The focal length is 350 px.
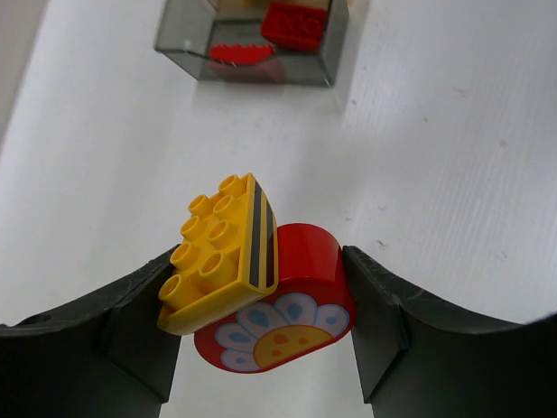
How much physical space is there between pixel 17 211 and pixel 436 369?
0.53 metres

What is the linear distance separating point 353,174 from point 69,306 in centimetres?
25.4

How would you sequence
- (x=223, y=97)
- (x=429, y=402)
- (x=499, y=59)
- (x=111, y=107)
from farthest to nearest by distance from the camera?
(x=111, y=107)
(x=223, y=97)
(x=499, y=59)
(x=429, y=402)

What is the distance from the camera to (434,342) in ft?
0.20

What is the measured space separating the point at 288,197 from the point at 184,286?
227 mm

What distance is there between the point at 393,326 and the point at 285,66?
0.27m

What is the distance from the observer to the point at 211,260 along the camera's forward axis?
0.10m

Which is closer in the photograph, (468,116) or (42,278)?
(468,116)

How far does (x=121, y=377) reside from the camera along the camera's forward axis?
0.08 m

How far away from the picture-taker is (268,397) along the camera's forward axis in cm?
30.4

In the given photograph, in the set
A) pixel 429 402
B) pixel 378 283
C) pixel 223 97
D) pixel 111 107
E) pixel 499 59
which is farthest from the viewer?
pixel 111 107

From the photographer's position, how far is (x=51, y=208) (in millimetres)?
426

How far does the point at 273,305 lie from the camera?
114mm

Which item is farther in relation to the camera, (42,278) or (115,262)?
(42,278)

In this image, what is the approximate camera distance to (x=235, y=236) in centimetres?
10.4

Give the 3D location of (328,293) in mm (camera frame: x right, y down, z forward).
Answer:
(16, 27, 114)

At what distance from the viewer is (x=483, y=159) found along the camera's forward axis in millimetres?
272

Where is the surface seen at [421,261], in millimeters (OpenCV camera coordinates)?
(113, 41, 277)

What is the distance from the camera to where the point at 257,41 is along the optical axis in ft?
1.17

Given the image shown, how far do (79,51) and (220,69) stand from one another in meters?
0.24

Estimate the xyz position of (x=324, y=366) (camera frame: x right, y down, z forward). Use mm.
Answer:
(38, 131, 291)

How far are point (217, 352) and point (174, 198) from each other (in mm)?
262
